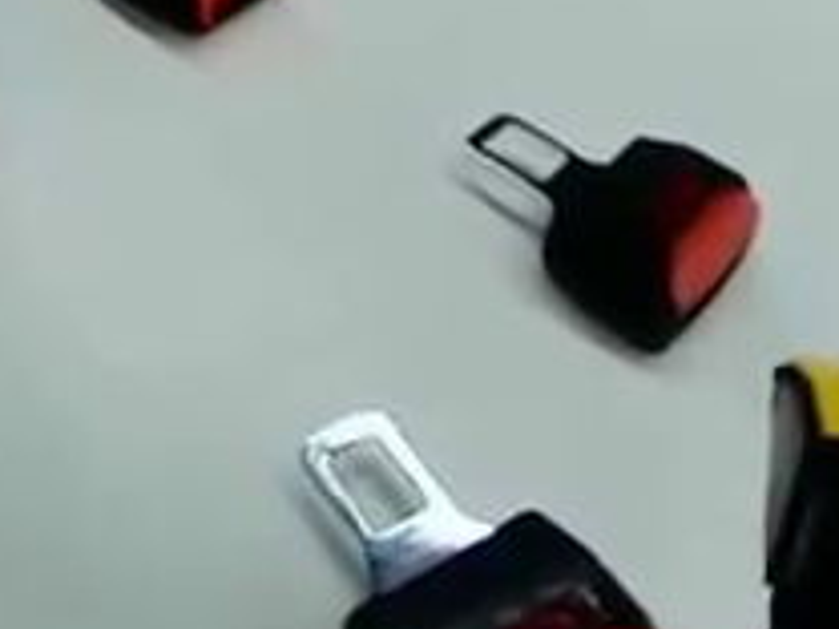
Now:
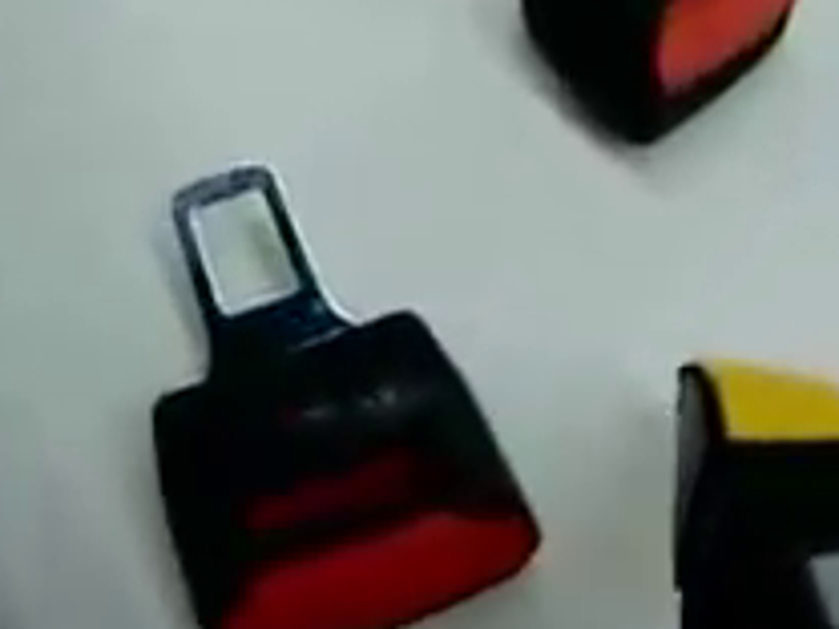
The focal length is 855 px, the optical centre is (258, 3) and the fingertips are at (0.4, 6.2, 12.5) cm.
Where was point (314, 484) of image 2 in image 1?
out of view
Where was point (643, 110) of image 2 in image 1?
[659, 327]
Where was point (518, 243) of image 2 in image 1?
[579, 445]
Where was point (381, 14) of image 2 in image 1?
[422, 271]
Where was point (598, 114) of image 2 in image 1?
[621, 334]
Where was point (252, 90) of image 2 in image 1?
[321, 345]
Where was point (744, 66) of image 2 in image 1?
[728, 279]
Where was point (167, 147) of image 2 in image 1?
[267, 402]
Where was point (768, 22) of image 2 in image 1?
[742, 241]
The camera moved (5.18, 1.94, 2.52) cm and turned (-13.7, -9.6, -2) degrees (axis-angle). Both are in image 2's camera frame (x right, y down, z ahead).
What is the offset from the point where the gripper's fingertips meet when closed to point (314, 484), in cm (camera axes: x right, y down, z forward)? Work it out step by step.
Match in image 1: out of view, so can't triangulate
Estimated depth ≈ 10.3 cm
Right of the camera ≈ 0.8 cm
Down from the camera ≈ 6.6 cm
Offset = (right, down, depth) - fingertips = (0.8, 6.6, 10.3) - (0.4, 6.2, 12.5) = (0.4, 0.4, -2.2) cm
Between the fingers? yes
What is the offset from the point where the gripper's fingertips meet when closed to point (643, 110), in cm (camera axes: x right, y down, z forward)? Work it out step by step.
Match in image 1: (659, 327)
Lens distortion: too large to triangulate
Estimated depth ≈ 15.5 cm
Right of the camera ≈ 7.6 cm
Down from the camera ≈ 2.1 cm
Offset = (right, down, depth) - fingertips = (7.6, 2.1, 15.5) - (0.4, 6.2, 12.5) = (7.2, -4.1, 3.0) cm
Between the fingers? no
